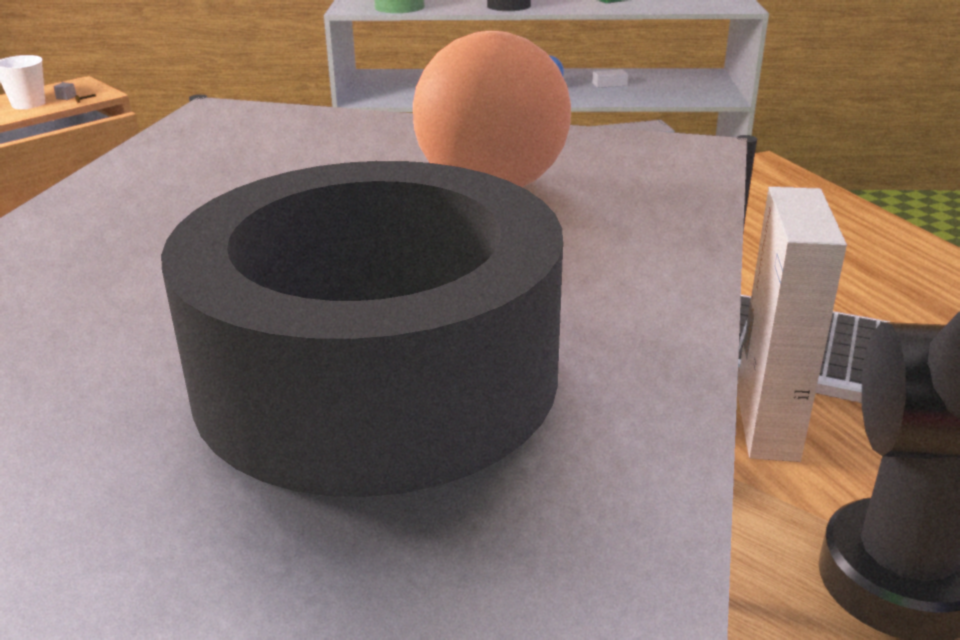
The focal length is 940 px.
Operator: How much is the distance from pixel (x=707, y=454) to the box at (x=788, y=321)?
A) 24.2 centimetres B) 45.1 centimetres
Robot: B)
Operator: Camera distance of pixel (x=391, y=417)?
A) 22.9 centimetres B) 10.5 centimetres
Robot: A)
Operator: What's the distance from my viewpoint to pixel (x=608, y=606)?
A) 36.9 centimetres B) 11.9 centimetres C) 20.9 centimetres D) 65.2 centimetres
Robot: C)
